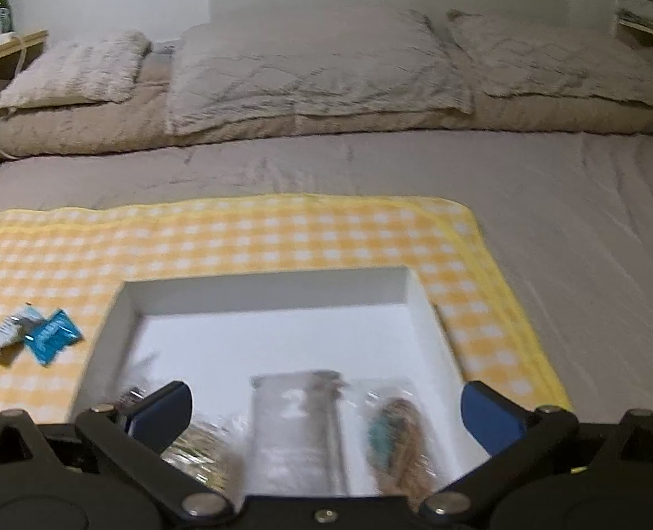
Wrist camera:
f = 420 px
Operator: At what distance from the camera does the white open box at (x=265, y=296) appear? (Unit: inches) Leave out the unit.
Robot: 17.6
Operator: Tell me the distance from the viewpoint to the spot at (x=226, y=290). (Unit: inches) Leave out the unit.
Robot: 17.4
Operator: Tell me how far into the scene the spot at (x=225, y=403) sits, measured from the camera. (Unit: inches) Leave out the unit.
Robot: 14.1
